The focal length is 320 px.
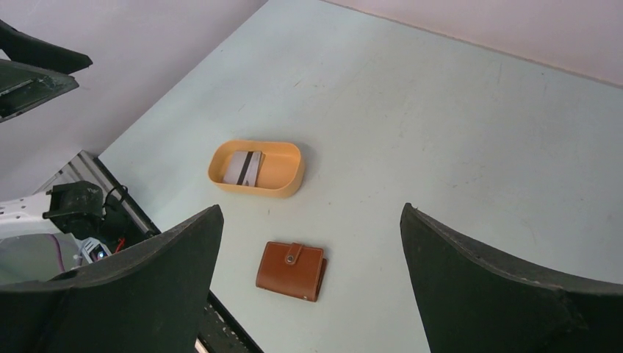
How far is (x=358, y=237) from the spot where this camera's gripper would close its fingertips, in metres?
0.392

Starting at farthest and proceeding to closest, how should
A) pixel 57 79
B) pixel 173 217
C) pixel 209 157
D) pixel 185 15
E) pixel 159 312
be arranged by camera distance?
pixel 185 15 > pixel 209 157 > pixel 173 217 > pixel 57 79 > pixel 159 312

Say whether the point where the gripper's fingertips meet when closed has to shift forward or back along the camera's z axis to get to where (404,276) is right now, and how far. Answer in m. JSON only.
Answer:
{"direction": "forward", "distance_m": 0.328}

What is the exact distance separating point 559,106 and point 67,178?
1.077 metres

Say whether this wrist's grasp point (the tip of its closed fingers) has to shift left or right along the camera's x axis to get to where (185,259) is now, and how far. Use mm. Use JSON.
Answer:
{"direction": "left", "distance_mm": 41}

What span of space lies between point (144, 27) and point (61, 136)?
33.8 cm

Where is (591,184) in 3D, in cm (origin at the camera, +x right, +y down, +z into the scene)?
(41.9, 1.2, 47.4)

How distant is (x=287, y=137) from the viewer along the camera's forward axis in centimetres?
66.6

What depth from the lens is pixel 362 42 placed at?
748 millimetres

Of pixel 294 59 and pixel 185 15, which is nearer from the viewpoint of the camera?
pixel 294 59

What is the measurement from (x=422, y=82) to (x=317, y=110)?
0.738 ft

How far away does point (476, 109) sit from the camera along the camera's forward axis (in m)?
0.585

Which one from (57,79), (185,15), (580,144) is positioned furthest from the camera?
(185,15)

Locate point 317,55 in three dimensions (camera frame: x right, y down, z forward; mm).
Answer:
(7, -293, 767)

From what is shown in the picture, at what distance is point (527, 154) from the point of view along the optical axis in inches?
20.46

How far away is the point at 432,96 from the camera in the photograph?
0.623 m

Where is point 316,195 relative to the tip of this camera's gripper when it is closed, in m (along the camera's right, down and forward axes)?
(0.005, 0.019, 0.433)

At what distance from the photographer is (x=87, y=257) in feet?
2.127

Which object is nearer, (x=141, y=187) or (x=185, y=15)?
(x=141, y=187)

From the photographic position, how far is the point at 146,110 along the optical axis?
2.934 feet

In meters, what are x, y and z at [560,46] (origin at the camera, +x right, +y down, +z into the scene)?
(0.443, -0.233, 0.563)

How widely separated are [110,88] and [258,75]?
15.05 inches

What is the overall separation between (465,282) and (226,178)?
0.595 meters

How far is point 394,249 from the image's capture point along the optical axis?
50.1 cm

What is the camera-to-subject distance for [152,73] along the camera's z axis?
85.6 cm

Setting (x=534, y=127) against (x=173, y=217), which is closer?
(x=534, y=127)

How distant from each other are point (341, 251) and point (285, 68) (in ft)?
1.559
